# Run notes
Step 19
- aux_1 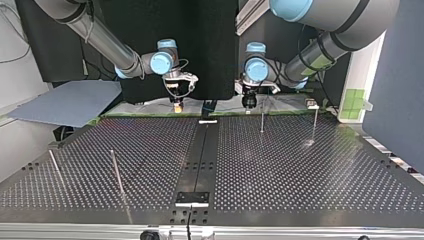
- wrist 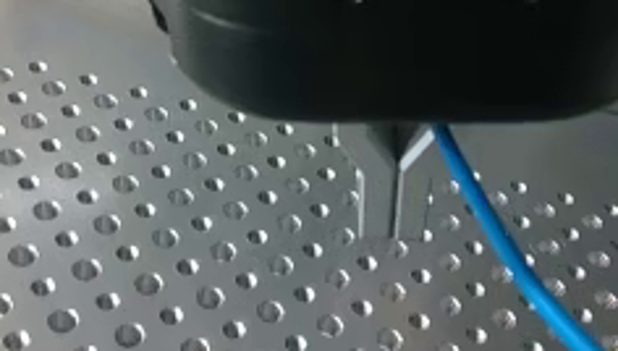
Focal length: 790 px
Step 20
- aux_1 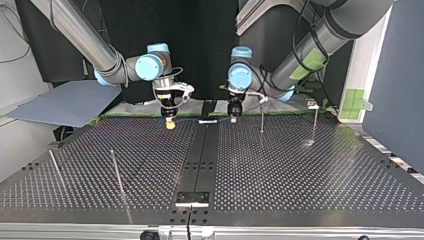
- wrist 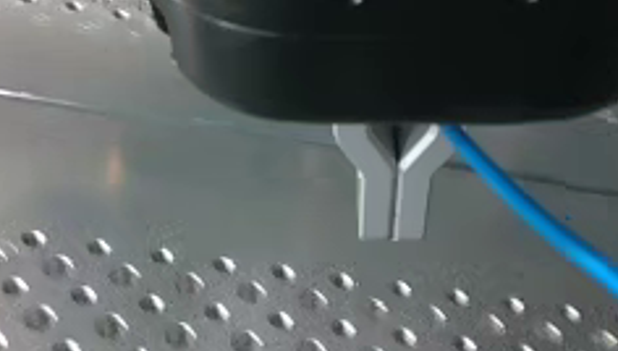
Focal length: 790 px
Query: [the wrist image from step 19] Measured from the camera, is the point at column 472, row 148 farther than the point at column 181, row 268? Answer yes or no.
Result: yes
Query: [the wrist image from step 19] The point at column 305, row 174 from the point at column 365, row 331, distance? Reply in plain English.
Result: roughly 72 millimeters
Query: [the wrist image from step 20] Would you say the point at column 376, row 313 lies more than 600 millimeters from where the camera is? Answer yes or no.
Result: no
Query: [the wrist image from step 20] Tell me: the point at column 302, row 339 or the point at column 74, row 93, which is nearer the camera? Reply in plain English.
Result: Closer: the point at column 302, row 339
